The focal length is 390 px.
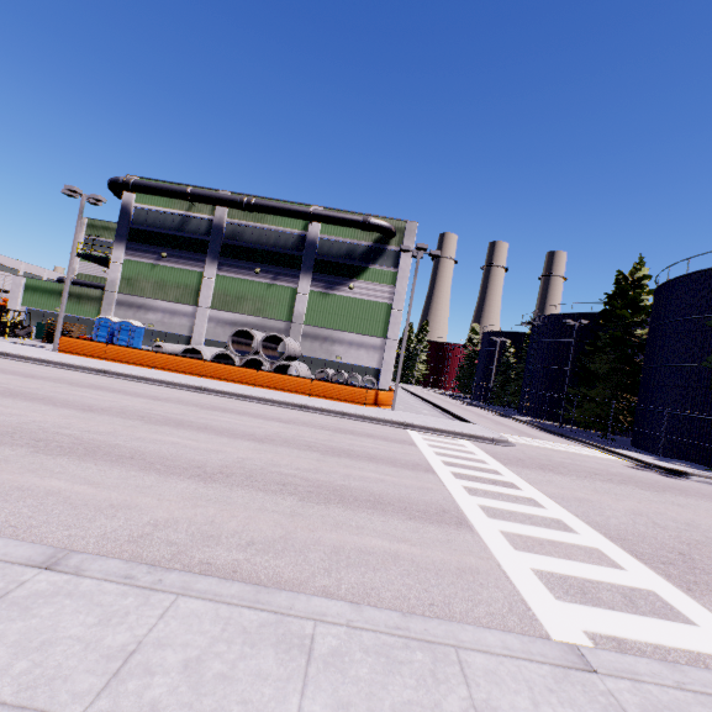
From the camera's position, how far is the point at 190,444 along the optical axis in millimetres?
9558

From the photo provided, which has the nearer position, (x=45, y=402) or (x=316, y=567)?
(x=316, y=567)

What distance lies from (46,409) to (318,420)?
9.34 meters

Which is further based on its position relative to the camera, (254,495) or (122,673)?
(254,495)

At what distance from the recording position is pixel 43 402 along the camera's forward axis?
11.3 m

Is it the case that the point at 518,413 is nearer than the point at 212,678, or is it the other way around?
the point at 212,678

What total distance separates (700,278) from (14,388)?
35806 mm

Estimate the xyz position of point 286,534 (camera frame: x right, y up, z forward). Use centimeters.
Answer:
(-100, -258, 568)

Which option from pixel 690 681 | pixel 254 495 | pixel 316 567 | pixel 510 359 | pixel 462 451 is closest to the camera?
pixel 690 681

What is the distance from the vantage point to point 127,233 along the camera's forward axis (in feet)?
110

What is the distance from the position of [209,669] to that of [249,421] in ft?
37.5

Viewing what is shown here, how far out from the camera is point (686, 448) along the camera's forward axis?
24252 millimetres

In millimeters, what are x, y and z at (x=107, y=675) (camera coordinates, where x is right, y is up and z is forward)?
(-1645, -2118, 2610)

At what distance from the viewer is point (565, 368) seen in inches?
1693

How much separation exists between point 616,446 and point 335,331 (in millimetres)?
22376

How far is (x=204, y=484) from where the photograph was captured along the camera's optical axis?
710cm

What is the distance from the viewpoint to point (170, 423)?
37.5ft

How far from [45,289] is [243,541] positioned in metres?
38.5

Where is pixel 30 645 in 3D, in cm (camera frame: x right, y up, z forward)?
(-227, -202, 274)

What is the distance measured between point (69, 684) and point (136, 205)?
38.4 meters

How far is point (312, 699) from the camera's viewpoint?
2705mm

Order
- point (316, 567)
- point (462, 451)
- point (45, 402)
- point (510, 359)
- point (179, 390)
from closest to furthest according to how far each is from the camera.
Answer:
1. point (316, 567)
2. point (45, 402)
3. point (462, 451)
4. point (179, 390)
5. point (510, 359)

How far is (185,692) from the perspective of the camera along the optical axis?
8.48 ft
